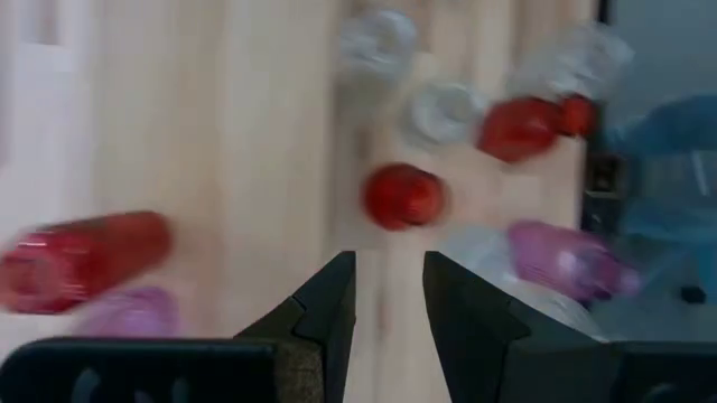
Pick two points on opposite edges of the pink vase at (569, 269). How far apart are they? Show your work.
Physical size: about 5.5 cm
Edge pixels: (561, 291), (584, 233)
Size in the image = sqrt((584 - 561)^2 + (291 - 233)^2) = 62 px
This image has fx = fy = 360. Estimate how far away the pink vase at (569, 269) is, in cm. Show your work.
Depth = focal length * physical size / size in the image = 360 * 5.5 / 62 = 31.9 cm
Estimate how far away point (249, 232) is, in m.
0.320
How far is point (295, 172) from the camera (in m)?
0.323
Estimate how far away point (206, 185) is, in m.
0.313
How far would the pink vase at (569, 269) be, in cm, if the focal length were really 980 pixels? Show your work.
Depth = focal length * physical size / size in the image = 980 * 5.5 / 62 = 86.9 cm
